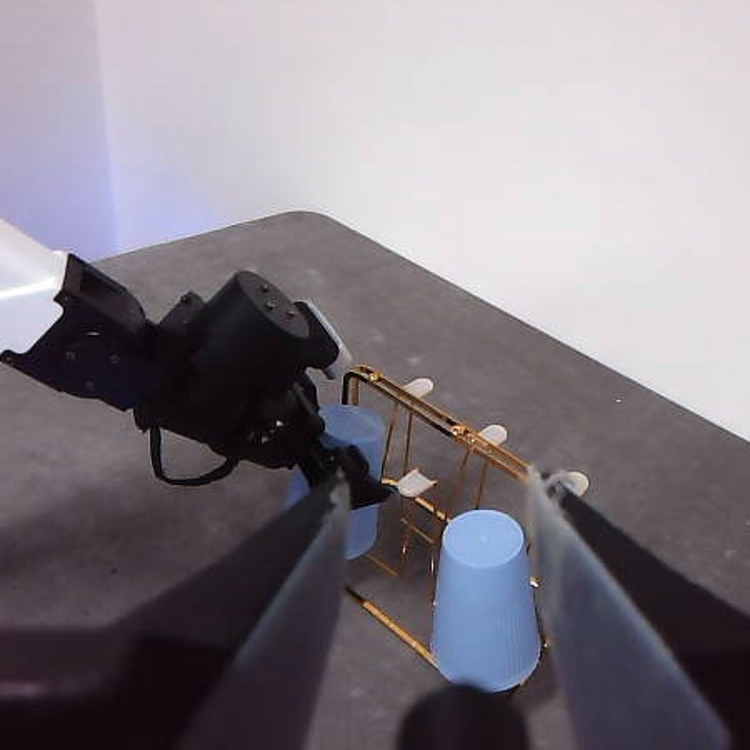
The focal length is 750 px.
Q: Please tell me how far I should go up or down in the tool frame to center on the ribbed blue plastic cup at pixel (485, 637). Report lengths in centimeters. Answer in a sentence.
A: The gripper-frame vertical offset from the gripper line to the ribbed blue plastic cup at pixel (485, 637) comes out to 29.5 cm down.
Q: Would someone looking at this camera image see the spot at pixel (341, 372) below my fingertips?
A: No.
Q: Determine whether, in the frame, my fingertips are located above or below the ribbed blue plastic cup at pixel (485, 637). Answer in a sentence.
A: The fingertips appear above the ribbed blue plastic cup at pixel (485, 637) in the frame.
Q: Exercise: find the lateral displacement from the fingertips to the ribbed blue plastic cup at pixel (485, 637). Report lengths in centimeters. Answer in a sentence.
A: The side offset from the fingertips to the ribbed blue plastic cup at pixel (485, 637) works out to 2.3 cm to the right.
